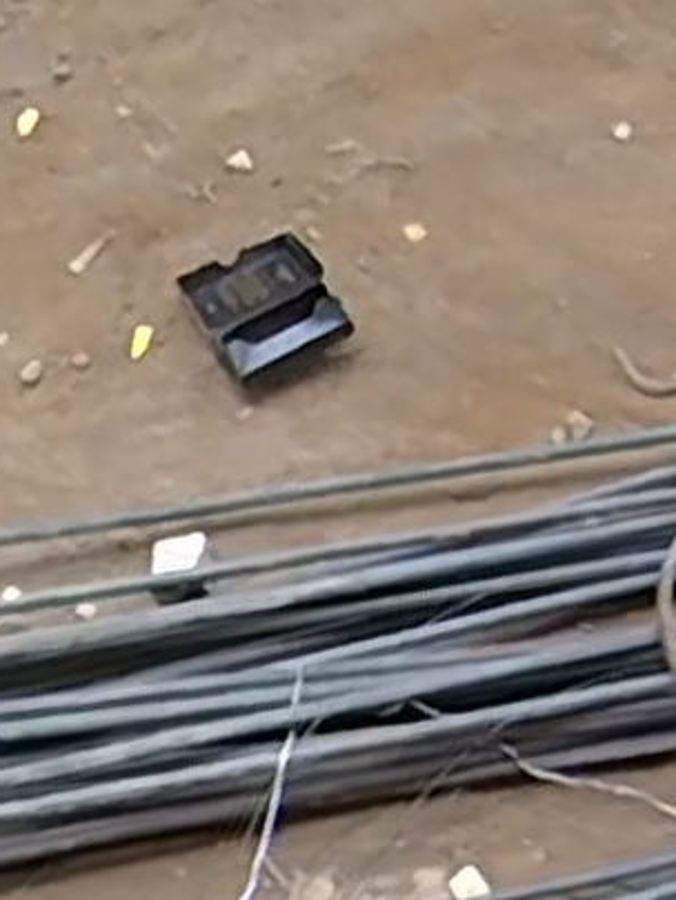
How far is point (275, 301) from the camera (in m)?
1.054
